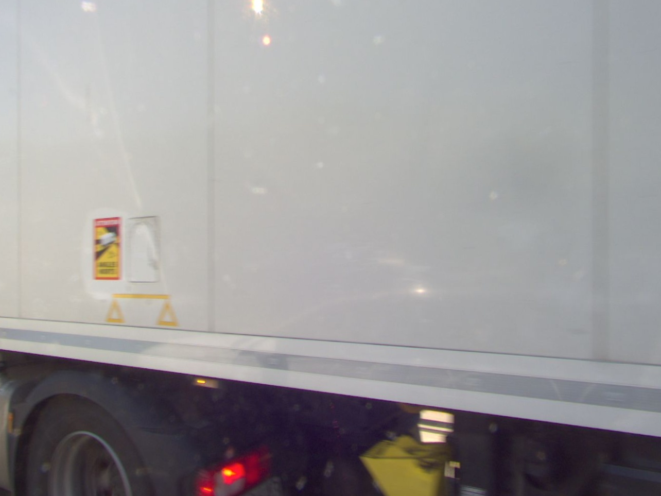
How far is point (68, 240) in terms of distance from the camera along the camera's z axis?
216cm

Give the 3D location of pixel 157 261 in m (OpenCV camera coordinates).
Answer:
(-0.66, 0.05, 1.90)

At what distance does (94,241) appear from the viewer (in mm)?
2080

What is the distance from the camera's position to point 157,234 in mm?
1898

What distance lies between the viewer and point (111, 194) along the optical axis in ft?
6.72

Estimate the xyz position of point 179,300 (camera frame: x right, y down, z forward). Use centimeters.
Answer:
(-57, 19, 186)

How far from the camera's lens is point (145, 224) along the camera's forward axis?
6.42ft

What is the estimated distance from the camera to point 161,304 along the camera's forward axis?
1.89 m

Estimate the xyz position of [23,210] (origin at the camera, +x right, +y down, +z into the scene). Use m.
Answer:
(-1.45, -0.17, 2.32)

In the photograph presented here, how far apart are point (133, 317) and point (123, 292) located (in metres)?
0.11

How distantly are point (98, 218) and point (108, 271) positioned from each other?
22 centimetres

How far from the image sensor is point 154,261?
1.91 m

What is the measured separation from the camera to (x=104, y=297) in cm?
203

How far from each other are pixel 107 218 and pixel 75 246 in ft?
0.80

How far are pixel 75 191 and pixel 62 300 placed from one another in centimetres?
46

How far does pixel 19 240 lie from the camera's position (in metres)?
2.31
